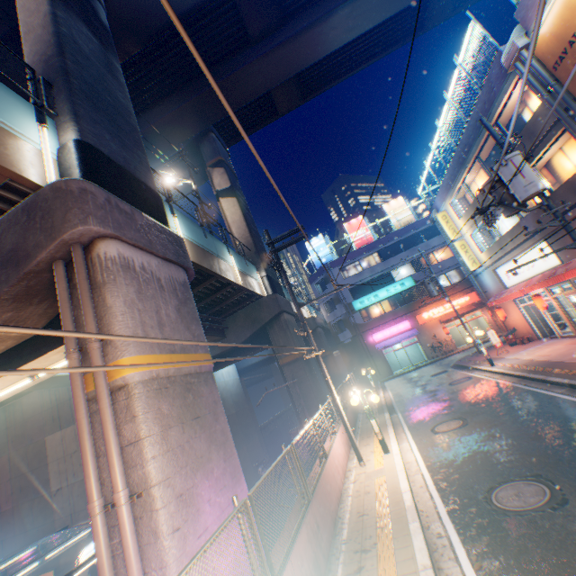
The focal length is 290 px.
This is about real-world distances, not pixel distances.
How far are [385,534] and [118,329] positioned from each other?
689 centimetres

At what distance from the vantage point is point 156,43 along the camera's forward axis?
60.3 feet

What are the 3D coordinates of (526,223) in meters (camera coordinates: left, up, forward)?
(-12.63, 3.40, 15.22)

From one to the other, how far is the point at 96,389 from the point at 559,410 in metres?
12.3

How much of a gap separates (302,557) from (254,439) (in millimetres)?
25359

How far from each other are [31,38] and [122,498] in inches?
504

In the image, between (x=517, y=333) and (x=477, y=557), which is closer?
(x=477, y=557)

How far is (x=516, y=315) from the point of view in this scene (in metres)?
20.3

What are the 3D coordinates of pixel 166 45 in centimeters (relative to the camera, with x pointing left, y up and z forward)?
(786, 1575, 1870)

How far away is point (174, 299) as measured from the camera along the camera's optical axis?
7.79m

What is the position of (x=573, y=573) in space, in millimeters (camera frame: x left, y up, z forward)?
(-3905, -3905, 3936)

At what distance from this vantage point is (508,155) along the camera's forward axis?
32.6ft

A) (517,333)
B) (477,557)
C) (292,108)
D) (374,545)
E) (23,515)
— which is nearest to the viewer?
(477,557)

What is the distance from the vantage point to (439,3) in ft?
74.4

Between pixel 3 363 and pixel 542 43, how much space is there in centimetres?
1979

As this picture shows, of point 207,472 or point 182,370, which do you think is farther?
point 182,370

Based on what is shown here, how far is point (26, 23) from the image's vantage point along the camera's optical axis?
29.6ft

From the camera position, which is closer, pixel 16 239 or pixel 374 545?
pixel 374 545

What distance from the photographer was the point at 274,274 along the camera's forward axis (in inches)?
879

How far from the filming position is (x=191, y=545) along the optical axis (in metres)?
5.02

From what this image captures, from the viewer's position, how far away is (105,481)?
5.22 m

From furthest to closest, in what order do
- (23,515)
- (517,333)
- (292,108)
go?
(292,108) > (517,333) > (23,515)

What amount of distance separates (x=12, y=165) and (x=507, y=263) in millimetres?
23931
